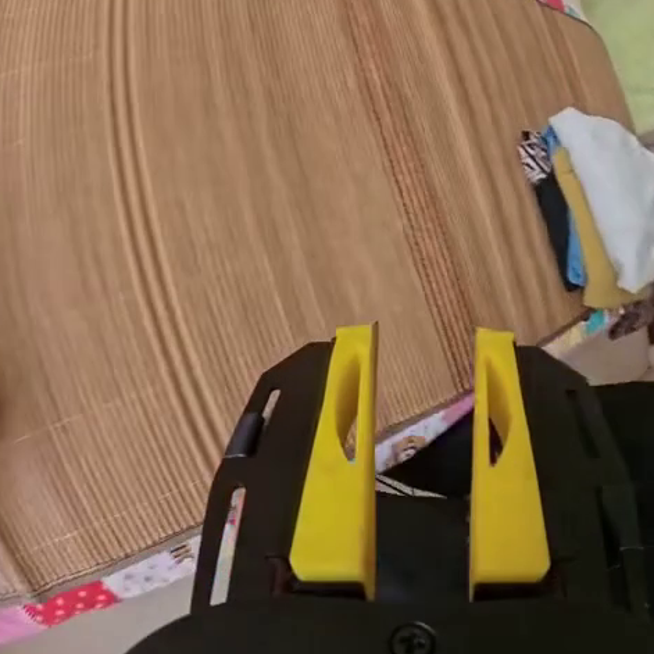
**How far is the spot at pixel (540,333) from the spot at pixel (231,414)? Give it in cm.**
56.8

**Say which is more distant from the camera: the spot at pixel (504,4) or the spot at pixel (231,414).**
spot at pixel (504,4)

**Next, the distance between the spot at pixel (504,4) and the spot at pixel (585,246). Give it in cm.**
63.8

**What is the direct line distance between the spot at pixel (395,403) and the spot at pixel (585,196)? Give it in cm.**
59.0

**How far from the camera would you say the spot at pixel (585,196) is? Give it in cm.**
65.9

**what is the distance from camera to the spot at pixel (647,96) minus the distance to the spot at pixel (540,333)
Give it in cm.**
57.1

